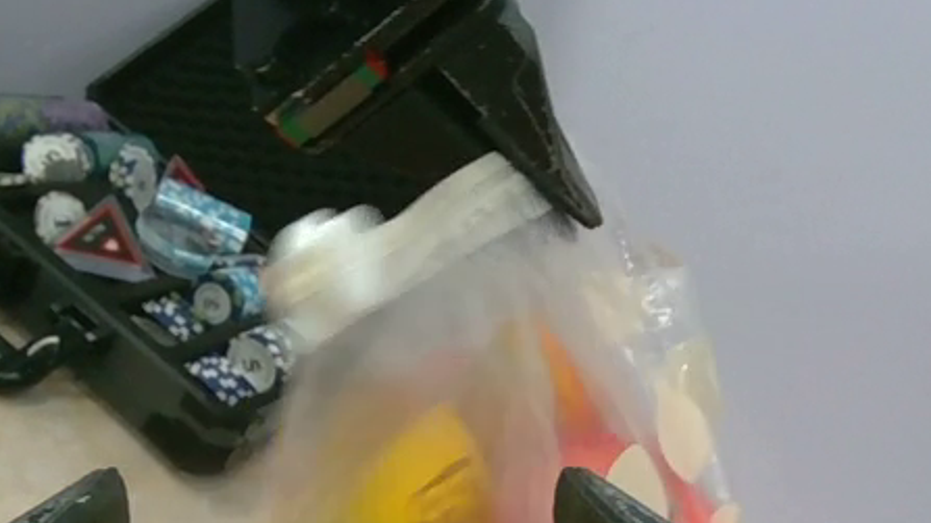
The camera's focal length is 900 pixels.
What about the bag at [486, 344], within 130 millimetres of the jaw tips? True or false?
true
